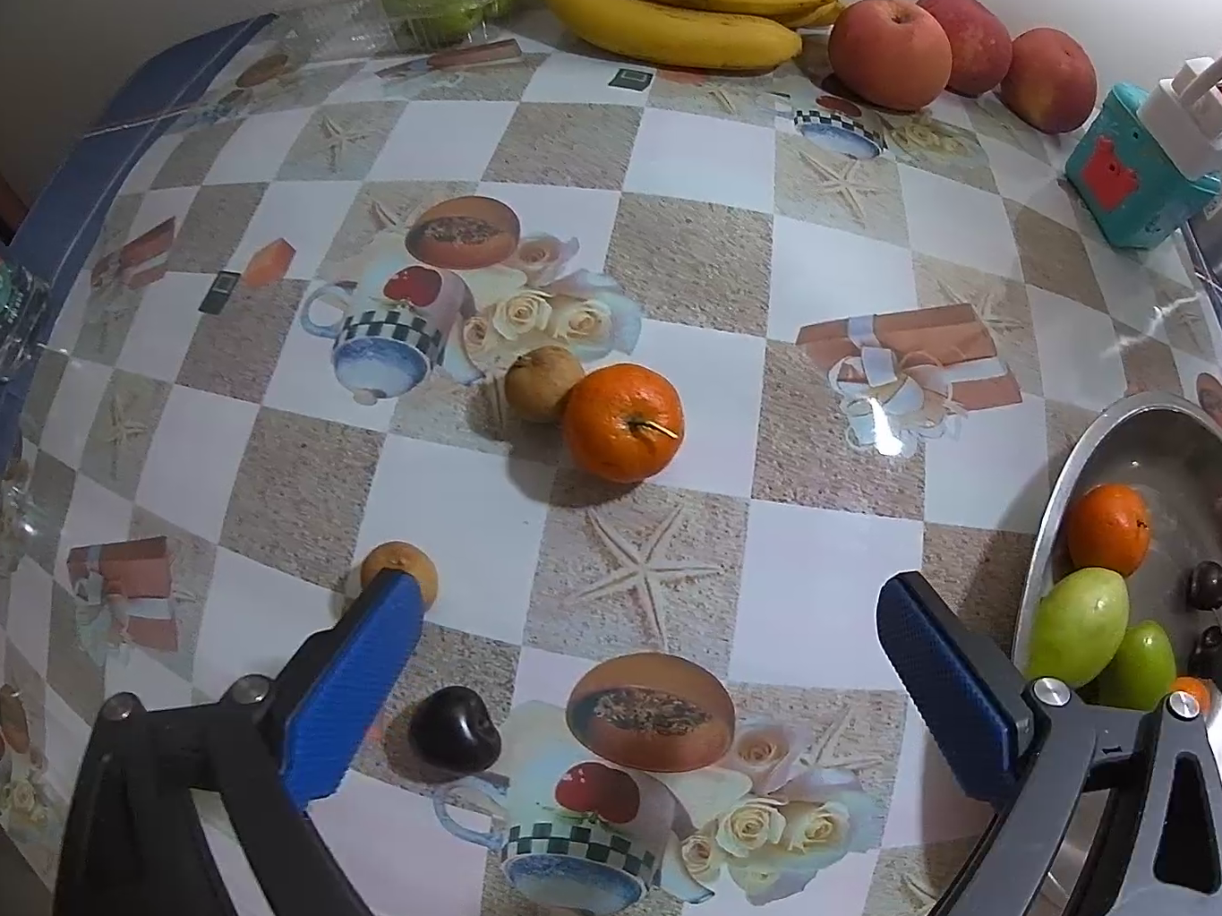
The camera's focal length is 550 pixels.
1. Moving the green fruit at (1081, 623) horizontally to reach the orange at (623, 421): right or left?
left
2. is a 0.016 metres opening between the fingers too small for the orange at (623, 421)? Yes or no?
yes
3. Relative position in the image: is the small yellow fruit at (543, 376) right or left of the green fruit at (1081, 623)?
left
4. Starting from the orange at (623, 421), which way in the image do you go to reach the green fruit at (1081, 623): up or down?
down
5. In the displayed image, does the green fruit at (1081, 623) lie down or up relative to the small yellow fruit at (543, 376)?
down
